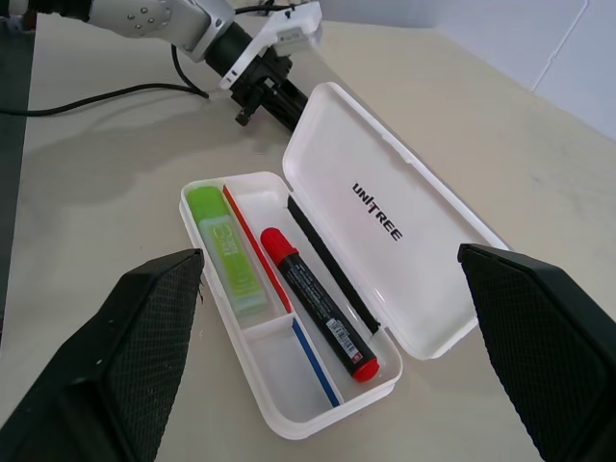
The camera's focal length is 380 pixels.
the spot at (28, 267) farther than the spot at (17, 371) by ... 1.8 inches
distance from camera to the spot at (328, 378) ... 8.7 inches
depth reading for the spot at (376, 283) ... 10.6 inches
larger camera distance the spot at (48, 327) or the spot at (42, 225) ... The spot at (42, 225)
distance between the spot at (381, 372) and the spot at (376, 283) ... 2.4 inches
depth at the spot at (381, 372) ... 9.4 inches
